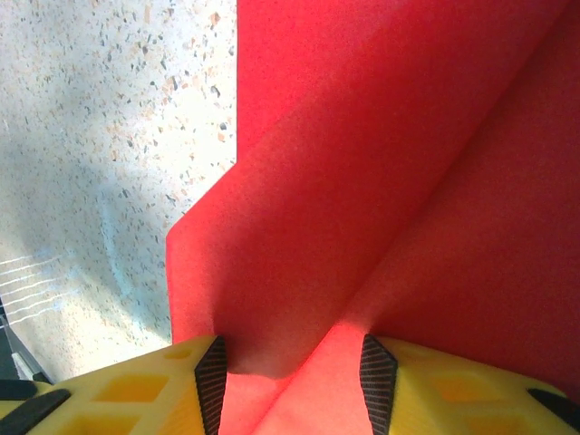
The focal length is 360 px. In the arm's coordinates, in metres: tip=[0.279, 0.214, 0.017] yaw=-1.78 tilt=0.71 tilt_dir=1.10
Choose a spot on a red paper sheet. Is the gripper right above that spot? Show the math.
Red paper sheet: at (397, 201)
Where the gripper would land: (296, 352)
Error right in the image ~ 0.022 m
Error up in the image ~ 0.044 m
Image right, in the arm's axes = (cos(yaw), sin(yaw)) = (cos(-1.78), sin(-1.78)) = (-0.208, -0.978)
Image up, in the arm's axes = (-sin(yaw), cos(yaw)) = (0.978, -0.208)
Move = error right * image right + error up * image up = 0.022 * (-0.208, -0.978) + 0.044 * (0.978, -0.208) = (0.038, -0.031) m
Target = tip + move = (0.279, 0.214) + (0.038, -0.031) = (0.317, 0.183) m
Length of the move = sqrt(0.038**2 + (-0.031)**2) = 0.049 m
Lined up (within 0.02 m)? 0.049 >= 0.02, so no
